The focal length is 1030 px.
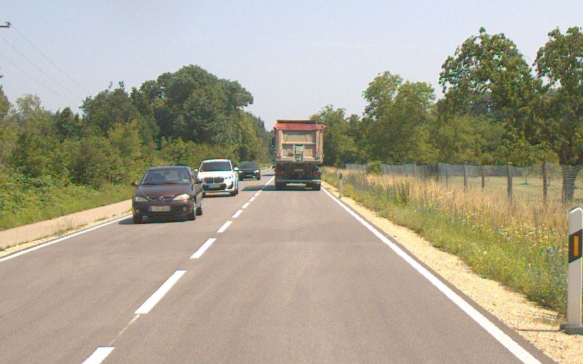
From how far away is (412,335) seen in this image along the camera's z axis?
9195mm

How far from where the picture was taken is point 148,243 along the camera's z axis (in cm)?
1983

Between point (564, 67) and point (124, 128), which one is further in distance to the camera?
point (124, 128)

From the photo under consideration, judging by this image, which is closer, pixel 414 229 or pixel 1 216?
pixel 414 229

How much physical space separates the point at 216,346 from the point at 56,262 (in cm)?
889

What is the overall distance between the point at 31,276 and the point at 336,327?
6521 mm

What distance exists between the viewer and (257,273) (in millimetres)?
14046

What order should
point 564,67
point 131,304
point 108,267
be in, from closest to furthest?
1. point 131,304
2. point 108,267
3. point 564,67

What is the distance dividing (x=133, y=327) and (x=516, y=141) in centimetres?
3262

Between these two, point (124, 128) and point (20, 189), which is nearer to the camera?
point (20, 189)

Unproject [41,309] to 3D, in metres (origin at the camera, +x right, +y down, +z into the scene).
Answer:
(-2.69, 1.30, 11.15)

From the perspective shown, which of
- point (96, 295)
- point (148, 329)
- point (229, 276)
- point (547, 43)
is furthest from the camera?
point (547, 43)

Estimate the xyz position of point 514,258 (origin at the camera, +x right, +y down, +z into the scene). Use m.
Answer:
(3.30, 1.08, 15.22)

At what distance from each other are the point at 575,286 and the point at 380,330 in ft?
6.21

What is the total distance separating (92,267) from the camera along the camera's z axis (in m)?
15.7

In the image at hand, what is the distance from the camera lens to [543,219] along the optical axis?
20.2 meters

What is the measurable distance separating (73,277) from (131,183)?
47.4m

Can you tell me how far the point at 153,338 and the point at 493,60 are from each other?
36.5 metres

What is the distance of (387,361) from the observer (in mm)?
7915

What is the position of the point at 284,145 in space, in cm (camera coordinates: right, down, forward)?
(-36, -180, 5354)

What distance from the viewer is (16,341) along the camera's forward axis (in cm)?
914

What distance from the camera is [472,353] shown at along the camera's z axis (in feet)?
27.3

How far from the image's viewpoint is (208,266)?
49.8 feet
